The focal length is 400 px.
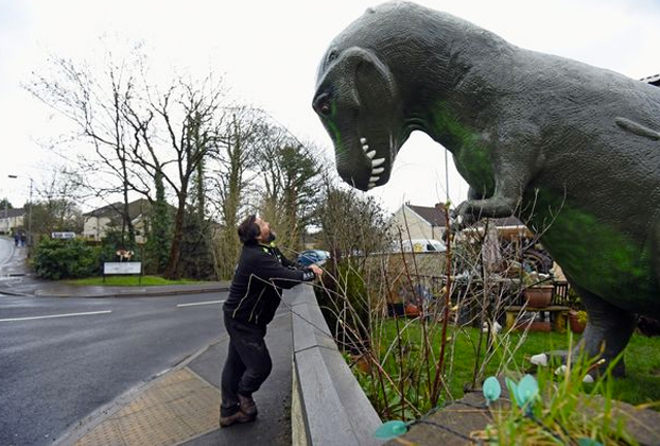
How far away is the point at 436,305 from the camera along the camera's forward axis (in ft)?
7.29

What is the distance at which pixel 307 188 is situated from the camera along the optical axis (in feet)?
79.0

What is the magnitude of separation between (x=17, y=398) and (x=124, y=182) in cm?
1859

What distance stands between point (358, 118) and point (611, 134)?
1012mm

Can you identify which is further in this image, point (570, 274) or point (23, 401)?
point (23, 401)

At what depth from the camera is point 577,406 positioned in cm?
79

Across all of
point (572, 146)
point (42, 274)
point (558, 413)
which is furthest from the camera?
point (42, 274)

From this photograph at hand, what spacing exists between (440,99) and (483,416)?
1.34 metres

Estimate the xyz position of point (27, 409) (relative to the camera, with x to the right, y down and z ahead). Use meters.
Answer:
(-3.05, 1.88, 4.05)

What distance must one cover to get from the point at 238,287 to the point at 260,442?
121cm

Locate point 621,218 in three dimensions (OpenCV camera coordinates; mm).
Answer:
(1134, -19, 1565)

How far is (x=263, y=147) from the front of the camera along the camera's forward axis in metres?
23.5

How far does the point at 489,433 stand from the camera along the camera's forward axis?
0.68m

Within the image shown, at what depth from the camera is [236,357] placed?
3.49m

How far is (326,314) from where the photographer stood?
5074mm

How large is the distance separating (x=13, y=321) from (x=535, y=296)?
10517mm

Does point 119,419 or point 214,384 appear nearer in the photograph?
point 119,419

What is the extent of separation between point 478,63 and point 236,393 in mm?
3226

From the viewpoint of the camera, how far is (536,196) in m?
1.65

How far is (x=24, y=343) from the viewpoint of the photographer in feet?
22.5

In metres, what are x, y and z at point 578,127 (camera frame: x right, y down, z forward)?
(0.99, -0.38, 1.60)

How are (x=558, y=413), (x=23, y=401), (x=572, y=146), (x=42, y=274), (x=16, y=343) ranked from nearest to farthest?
(x=558, y=413) < (x=572, y=146) < (x=23, y=401) < (x=16, y=343) < (x=42, y=274)

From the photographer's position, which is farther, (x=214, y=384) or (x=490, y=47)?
(x=214, y=384)
